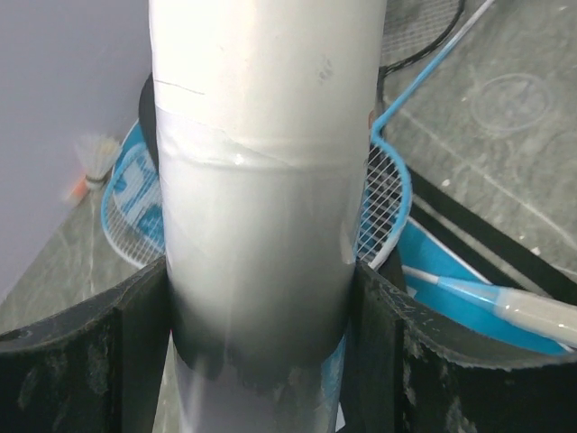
pixel (459, 307) farther than pixel (248, 296) by: 0.196 m
3D dist pixel (100, 219) to pixel (248, 296): 0.522 m
depth at pixel (144, 394): 0.106 m
distance from camera to pixel (237, 135): 0.089 m
pixel (100, 219) z-depth: 0.555 m
estimated depth of pixel (500, 78): 0.390 m
pixel (500, 271) camera range: 0.312 m
